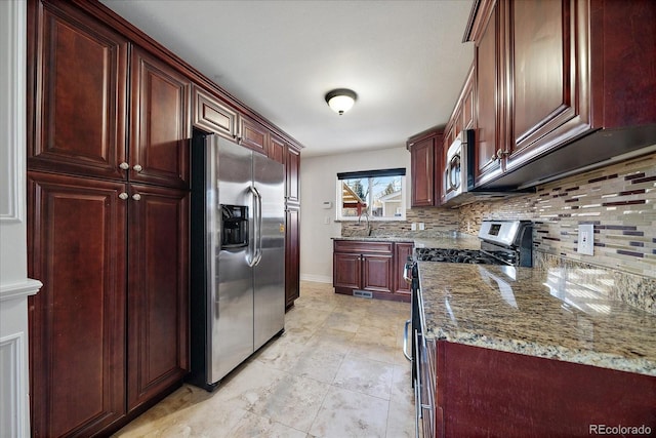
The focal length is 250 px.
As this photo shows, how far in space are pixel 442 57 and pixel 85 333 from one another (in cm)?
262

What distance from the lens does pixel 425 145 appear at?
326 centimetres

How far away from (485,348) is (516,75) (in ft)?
3.11

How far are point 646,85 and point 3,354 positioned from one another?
6.76 feet

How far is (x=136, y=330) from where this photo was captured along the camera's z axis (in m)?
1.41

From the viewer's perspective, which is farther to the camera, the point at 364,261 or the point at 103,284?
the point at 364,261

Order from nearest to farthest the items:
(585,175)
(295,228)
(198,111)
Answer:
(585,175) → (198,111) → (295,228)

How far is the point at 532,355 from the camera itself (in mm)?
513

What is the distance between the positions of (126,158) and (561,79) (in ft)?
6.11

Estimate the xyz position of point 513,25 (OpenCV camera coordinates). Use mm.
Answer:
(691, -724, 922)

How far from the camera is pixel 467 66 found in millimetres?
1783

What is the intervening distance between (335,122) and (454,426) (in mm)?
2833

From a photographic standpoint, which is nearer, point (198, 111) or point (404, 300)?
point (198, 111)

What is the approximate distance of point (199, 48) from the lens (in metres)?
1.61

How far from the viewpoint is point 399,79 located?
198 cm

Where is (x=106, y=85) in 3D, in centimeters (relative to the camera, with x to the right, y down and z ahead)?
(-114, -69, 127)

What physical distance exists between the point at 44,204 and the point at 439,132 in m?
3.46

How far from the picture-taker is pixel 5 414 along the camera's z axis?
920 millimetres

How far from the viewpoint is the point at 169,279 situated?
5.23 feet

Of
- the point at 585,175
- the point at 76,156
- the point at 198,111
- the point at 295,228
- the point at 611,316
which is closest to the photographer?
the point at 611,316

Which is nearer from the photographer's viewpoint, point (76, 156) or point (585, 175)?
point (585, 175)

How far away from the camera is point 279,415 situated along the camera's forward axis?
145cm

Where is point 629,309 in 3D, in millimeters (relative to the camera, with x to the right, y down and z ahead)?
(887, 265, 725)
